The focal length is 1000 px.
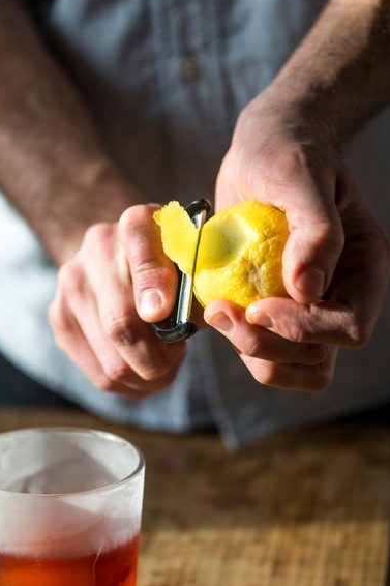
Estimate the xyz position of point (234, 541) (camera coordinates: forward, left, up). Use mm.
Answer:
(806, -31, -199)

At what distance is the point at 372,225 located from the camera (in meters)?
0.59

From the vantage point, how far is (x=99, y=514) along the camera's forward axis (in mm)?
592

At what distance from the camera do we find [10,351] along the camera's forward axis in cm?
109

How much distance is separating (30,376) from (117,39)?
0.37m

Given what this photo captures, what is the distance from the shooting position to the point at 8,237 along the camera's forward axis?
106cm

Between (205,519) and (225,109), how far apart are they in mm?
374

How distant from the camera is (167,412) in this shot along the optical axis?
1.02m

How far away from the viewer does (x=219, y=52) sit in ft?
3.10

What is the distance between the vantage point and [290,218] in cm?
54

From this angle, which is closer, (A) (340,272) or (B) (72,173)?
(A) (340,272)

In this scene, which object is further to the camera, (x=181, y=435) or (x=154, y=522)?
(x=181, y=435)

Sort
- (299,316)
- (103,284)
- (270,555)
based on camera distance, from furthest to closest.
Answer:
(270,555) > (103,284) > (299,316)

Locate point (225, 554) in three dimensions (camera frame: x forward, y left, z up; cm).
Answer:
(78, -2, -20)

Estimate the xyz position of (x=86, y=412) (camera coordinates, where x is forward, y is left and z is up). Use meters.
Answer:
(1.06, 0.11, -0.13)

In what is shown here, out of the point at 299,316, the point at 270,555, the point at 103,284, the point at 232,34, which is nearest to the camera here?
the point at 299,316

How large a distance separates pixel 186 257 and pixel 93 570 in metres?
0.20

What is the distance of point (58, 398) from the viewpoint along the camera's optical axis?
1071mm

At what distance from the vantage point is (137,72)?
97 centimetres

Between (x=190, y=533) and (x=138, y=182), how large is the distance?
0.95ft

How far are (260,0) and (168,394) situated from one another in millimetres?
393

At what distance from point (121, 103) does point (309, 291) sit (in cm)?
50

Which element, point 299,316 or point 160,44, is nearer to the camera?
point 299,316
